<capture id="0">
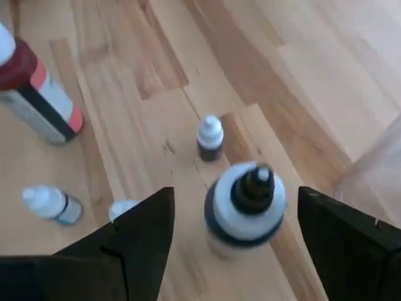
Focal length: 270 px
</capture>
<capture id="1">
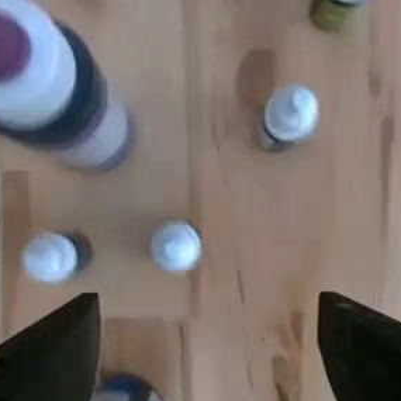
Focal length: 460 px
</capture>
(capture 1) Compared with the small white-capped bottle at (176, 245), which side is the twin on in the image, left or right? Left.
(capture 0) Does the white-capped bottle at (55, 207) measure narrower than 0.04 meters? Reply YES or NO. YES.
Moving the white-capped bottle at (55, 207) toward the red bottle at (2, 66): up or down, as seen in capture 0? Up.
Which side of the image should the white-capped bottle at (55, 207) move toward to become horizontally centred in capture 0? Right.
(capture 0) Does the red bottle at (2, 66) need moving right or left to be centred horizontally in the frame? Right.
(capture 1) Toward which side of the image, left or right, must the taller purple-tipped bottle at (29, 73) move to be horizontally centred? Right.
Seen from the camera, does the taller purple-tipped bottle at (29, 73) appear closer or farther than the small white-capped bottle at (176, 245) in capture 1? Closer.
